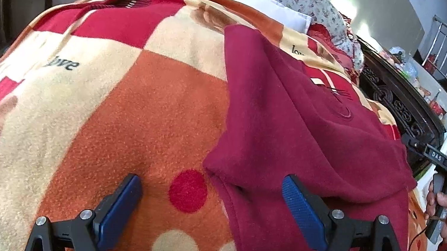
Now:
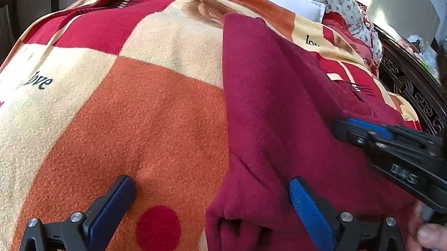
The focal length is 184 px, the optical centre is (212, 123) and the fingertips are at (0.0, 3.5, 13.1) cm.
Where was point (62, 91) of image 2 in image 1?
[92, 73]
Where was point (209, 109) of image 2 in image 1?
[220, 98]
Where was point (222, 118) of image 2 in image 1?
[231, 106]
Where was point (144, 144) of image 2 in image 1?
[173, 119]
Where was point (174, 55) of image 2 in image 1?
[192, 54]
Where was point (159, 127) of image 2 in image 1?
[184, 108]
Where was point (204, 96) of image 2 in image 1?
[217, 88]
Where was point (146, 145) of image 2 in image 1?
[175, 120]
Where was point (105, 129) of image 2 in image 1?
[138, 106]
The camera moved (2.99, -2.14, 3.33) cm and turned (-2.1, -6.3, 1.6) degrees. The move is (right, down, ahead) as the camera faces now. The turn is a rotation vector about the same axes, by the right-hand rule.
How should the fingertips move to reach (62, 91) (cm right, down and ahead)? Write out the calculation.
Same point in image 1: (92, 73)
Lens distortion: too large to triangulate
Estimated depth ≈ 11.4 cm
Right of the camera ≈ -12.6 cm
Down from the camera ≈ -2.7 cm
From the fingertips = (right, down, depth) − fingertips = (-12.6, -2.7, 11.4) − (0.0, 3.5, 13.1) = (-12.6, -6.2, -1.7) cm
Is that point where the fingertips would close? no
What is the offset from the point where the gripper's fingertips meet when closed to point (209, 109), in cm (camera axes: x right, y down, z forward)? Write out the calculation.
Same point in image 1: (220, 98)
Lens distortion: small
Without the rotation = (220, 98) rotated by (2.1, 6.3, -1.6) degrees = (240, 90)
Parallax in x = 240 − 209 = 31 px
Pixels from centre = 240 − 212 = 28 px
Depth = (focal length × move right − pixels from centre × move ahead) ÷ parallax = (184 × 2.99 − 28 × 3.33) ÷ 31 = (550.16 − 93.24) ÷ 31 = 456.92 ÷ 31 = 14.7 cm
Right of the camera = (x − centre x) × depth ÷ focal length = (209 − 212) × 14.7 ÷ 184 = -0.2 cm
Down from the camera = (y − centre y) × depth ÷ focal length = (109 − 123) × 14.7 ÷ 184 = -1.1 cm
From the fingertips = (right, down, depth) − fingertips = (-0.2, -1.1, 14.7) − (0.0, 3.5, 13.1) = (-0.2, -4.6, 1.6) cm
Is that point where the fingertips would close? no
